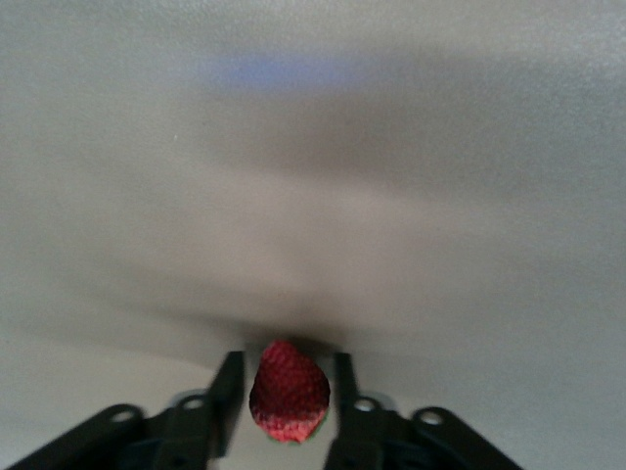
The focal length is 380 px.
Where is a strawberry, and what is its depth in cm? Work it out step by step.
Pixel: (290, 394)
Edge pixels: (261, 428), (311, 361)
Apparent span = sqrt((311 - 261)**2 + (428 - 361)**2) = 84 px
Real span ~ 3.1 cm
Distance = focal length * real span / apparent span = 380 * 3.1 / 84 = 14.0 cm
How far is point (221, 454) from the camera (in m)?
0.125
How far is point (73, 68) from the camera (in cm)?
11.5
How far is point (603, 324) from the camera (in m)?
0.139
